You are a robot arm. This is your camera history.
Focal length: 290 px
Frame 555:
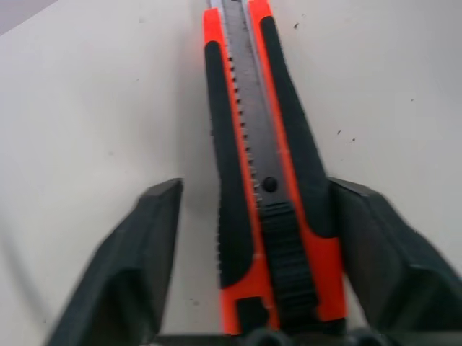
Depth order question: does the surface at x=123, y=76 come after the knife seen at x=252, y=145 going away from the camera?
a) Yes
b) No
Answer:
a) Yes
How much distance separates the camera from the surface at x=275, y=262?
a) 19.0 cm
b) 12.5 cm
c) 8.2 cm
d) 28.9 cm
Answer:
c) 8.2 cm
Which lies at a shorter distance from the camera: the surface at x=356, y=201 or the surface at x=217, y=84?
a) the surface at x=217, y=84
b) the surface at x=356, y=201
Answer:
b) the surface at x=356, y=201
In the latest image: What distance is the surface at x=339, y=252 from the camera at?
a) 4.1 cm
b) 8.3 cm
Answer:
b) 8.3 cm
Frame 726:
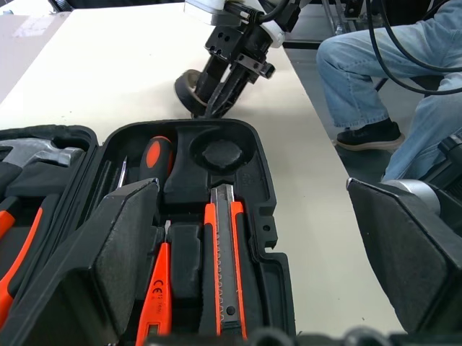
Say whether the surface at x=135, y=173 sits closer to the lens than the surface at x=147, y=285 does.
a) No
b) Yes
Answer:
a) No
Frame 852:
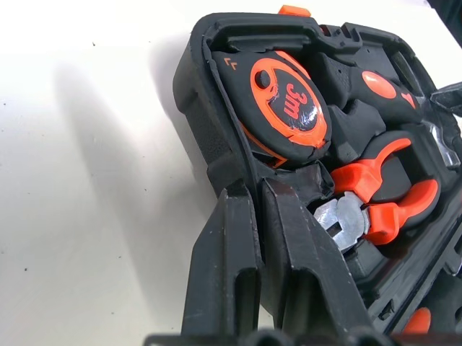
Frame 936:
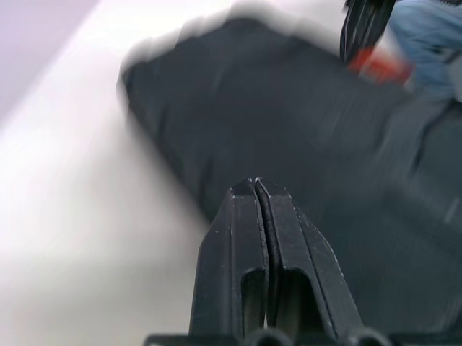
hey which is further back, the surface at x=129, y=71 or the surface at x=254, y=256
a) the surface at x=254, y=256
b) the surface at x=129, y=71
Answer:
b) the surface at x=129, y=71
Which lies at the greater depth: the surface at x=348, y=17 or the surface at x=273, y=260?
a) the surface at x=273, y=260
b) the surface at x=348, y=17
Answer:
b) the surface at x=348, y=17
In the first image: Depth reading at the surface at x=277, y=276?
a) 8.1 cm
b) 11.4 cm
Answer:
a) 8.1 cm
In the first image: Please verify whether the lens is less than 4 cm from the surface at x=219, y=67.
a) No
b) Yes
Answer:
a) No
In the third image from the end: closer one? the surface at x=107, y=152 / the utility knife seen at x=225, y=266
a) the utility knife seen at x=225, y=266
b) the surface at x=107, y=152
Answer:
a) the utility knife seen at x=225, y=266
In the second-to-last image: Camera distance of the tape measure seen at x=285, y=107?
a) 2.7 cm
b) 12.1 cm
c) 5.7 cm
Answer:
b) 12.1 cm
